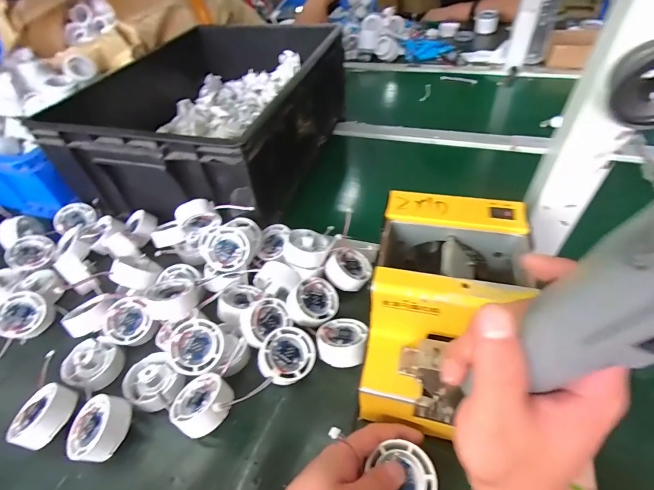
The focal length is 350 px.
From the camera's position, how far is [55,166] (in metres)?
0.56

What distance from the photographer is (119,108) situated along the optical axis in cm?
68.2

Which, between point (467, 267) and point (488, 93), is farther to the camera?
point (488, 93)

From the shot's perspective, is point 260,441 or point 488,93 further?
point 488,93

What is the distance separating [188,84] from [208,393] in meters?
0.72

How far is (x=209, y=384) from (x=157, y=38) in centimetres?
69.6

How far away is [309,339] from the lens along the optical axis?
0.37m

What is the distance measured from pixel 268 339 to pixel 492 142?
579mm

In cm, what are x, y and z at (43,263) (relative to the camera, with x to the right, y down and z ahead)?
(-41.6, 2.7, 51.3)

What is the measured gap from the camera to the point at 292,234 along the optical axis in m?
0.45

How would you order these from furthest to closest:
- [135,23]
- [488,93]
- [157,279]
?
[488,93] → [135,23] → [157,279]

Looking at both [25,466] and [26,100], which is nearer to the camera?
[25,466]

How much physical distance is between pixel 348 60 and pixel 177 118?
0.56 meters

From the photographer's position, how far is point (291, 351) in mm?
362

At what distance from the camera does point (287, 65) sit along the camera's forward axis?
2.443 feet

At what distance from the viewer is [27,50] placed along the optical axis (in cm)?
71.5

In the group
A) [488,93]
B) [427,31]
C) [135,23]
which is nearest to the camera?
[135,23]

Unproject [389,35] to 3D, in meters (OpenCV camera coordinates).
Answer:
(0.173, -0.578, 0.968)

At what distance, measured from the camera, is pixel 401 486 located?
26.7cm

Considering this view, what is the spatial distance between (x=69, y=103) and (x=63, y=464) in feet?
1.72

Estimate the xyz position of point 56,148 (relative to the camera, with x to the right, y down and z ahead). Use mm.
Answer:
(-381, -136, 494)

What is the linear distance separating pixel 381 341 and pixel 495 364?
6.20 inches

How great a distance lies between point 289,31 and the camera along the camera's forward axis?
828mm
